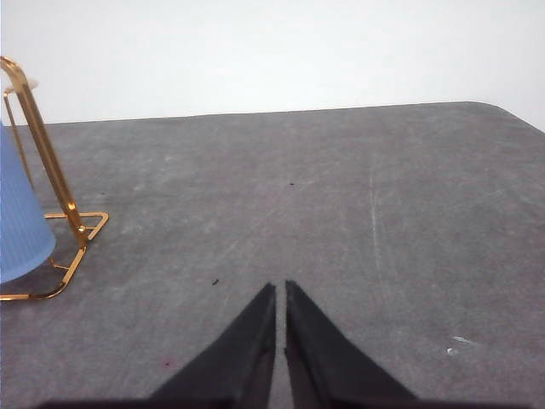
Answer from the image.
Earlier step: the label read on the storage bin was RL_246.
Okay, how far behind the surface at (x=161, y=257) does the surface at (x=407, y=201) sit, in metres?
About 0.066m

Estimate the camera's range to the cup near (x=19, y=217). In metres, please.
About 0.273m

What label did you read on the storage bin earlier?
The label on the storage bin was RL_246.

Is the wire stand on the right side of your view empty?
The wire stand is on the left side of the view, not the right, and a blue object is by it.

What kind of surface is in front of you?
A dark grey, marked tabletop

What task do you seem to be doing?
It seems to involve putting a cup on a rack or taking it off, though the photo doesn't show which.

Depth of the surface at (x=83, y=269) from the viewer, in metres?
About 0.338m

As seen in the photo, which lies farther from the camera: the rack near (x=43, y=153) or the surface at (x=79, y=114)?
The surface at (x=79, y=114)

